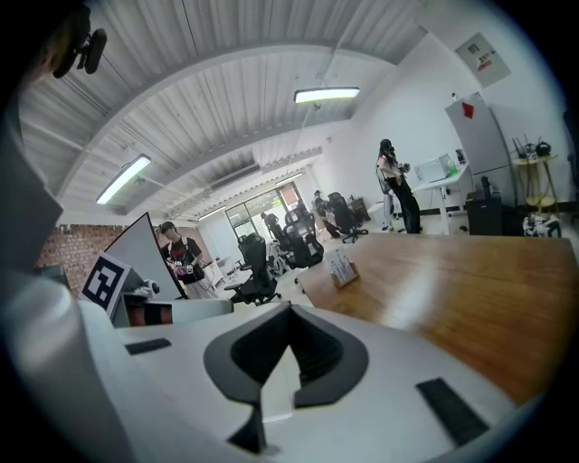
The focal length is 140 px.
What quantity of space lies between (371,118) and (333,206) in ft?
7.319

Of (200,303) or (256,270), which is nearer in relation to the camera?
(200,303)

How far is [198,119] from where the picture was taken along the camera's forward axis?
147.1 cm

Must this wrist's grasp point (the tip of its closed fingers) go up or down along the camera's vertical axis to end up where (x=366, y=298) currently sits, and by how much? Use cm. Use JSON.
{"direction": "down", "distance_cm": 15.9}

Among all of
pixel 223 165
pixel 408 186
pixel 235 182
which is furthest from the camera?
pixel 235 182

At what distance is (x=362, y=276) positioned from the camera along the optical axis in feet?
1.589

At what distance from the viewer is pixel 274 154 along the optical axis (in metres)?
3.619

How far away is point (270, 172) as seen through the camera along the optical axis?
4.132m

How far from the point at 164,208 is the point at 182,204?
1.805ft

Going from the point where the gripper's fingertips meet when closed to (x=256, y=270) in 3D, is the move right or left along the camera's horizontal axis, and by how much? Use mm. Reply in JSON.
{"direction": "left", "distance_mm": 369}

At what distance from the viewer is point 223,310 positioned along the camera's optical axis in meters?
0.145

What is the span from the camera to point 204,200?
3515mm

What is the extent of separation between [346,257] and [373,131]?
3.399 metres

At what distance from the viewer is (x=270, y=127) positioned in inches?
95.55

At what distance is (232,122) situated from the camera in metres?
1.866

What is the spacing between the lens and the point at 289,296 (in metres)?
1.964

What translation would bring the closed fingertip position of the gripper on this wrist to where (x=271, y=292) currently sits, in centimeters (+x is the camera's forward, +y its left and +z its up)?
(145.4, 20.2, -70.0)

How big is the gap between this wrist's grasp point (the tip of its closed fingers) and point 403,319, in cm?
34.0

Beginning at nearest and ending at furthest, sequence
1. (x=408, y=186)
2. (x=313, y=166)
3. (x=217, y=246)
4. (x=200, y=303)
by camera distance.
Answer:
(x=200, y=303)
(x=408, y=186)
(x=217, y=246)
(x=313, y=166)

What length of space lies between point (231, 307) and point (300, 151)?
4.830m

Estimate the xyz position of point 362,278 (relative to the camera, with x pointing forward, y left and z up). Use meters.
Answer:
(0.473, -0.282, -0.184)

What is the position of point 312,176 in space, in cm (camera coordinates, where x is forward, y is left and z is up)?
(496.0, -89.3, 205.0)

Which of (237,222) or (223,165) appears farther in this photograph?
(237,222)

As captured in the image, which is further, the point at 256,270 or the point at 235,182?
the point at 235,182

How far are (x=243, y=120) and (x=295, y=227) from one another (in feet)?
6.855

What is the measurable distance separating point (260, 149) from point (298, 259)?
2.858m

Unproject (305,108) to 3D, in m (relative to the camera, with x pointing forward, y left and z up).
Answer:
(2.210, -0.327, 2.459)
